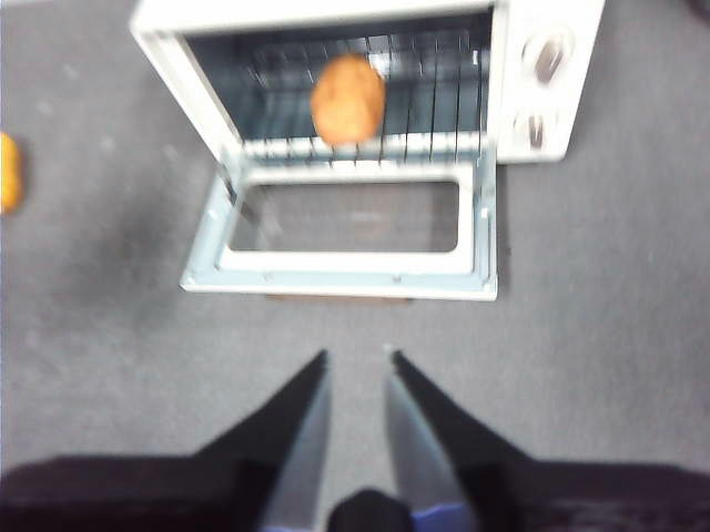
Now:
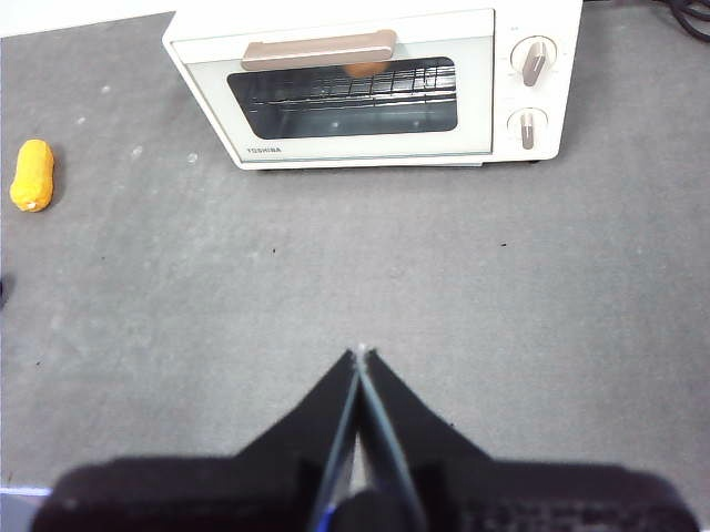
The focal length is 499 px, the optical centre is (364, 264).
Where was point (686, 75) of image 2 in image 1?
[696, 63]
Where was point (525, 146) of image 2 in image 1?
[533, 147]
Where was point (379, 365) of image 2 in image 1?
on the gripper
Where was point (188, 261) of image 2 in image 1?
[171, 268]
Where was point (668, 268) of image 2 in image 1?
[680, 277]
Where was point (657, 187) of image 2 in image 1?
[668, 187]
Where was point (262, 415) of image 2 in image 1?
hidden
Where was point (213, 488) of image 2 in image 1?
on the gripper
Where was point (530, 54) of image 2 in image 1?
[545, 51]
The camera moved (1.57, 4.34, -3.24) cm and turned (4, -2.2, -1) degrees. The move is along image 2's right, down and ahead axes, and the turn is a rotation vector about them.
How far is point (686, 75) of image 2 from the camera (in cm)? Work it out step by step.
Match in image 1: (696, 63)
Lens distortion: small
Corrected for the turn = (696, 63) rotated by (-4, 2.2, 1) degrees = (719, 104)
Parallax in x = 719 - 686 = 33 px
Pixels from centre = 719 - 364 = 355 px
Depth = (focal length · move right - pixels from centre · move ahead) / parallax = (499 · 1.57 - 355 · (-3.24)) / 33 = (783.43 - (-1150.2)) / 33 = 1933.63 / 33 = 58.6 cm
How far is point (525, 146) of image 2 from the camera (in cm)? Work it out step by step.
Match in image 1: (533, 147)
Lens distortion: small
Corrected for the turn = (533, 147) rotated by (-4, 2.2, 1) degrees = (554, 185)
Parallax in y = 185 - 146 = 39 px
Pixels from centre = 185 - 264 = -79 px
Depth = (focal length · move down - pixels from centre · move ahead) / parallax = (499 · 4.34 - (-79) · (-3.24)) / 39 = (2165.66 - 255.96) / 39 = 1909.7 / 39 = 49.0 cm
